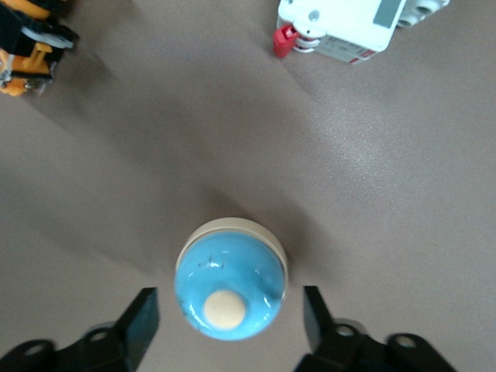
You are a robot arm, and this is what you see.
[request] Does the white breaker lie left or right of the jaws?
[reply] right
